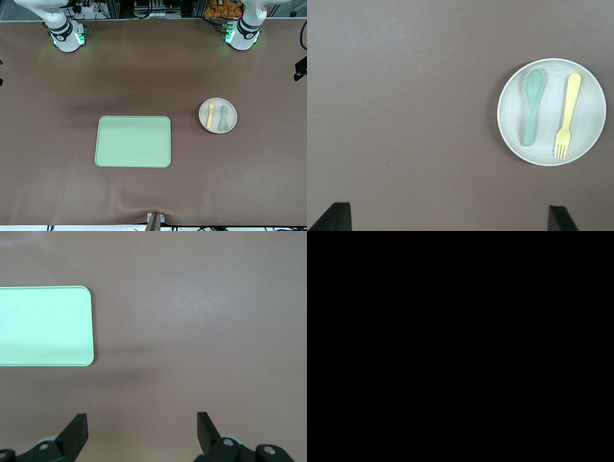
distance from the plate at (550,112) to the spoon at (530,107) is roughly 4.1 centimetres
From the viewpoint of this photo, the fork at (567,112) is 61.8 centimetres away.
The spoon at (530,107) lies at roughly 61.7 centimetres from the camera.
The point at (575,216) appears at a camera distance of 66.5 centimetres.
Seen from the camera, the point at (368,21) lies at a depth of 60.2 centimetres.
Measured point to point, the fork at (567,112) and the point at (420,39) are 30.4 centimetres apart.
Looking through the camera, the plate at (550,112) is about 62.5 centimetres away.
